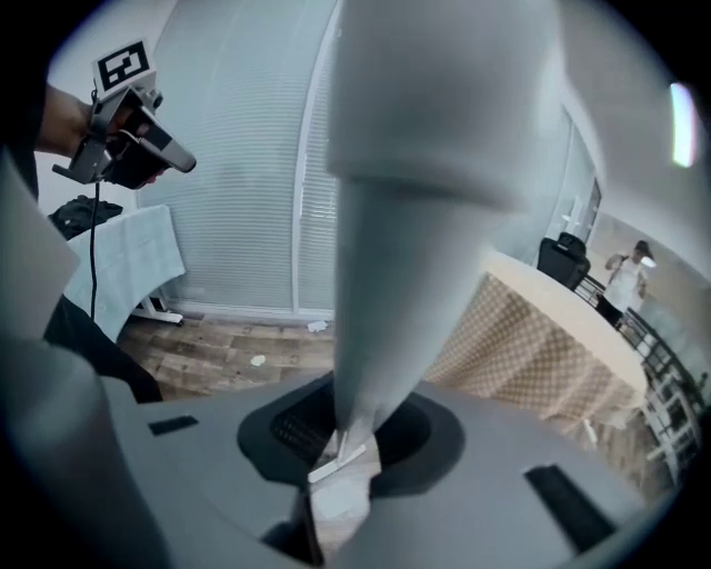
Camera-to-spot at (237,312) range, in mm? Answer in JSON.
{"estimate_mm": 1023}
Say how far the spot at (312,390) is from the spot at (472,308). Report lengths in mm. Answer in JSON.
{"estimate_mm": 513}
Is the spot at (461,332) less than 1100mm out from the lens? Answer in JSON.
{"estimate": true}
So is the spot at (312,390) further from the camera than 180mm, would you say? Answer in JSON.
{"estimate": false}
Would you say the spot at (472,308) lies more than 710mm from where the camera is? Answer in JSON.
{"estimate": false}
